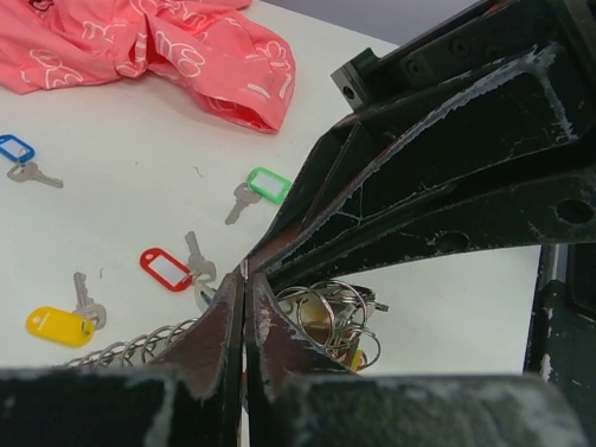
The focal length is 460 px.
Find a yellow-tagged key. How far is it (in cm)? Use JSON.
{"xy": [57, 325], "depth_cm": 31.7}
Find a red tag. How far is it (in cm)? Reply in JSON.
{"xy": [170, 272], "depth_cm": 35.6}
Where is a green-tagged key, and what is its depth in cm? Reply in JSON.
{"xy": [267, 183], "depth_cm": 41.9}
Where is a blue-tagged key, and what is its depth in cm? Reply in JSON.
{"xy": [10, 146], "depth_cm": 43.3}
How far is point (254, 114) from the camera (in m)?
0.478
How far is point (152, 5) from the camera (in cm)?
54.4
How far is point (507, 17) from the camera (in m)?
0.110
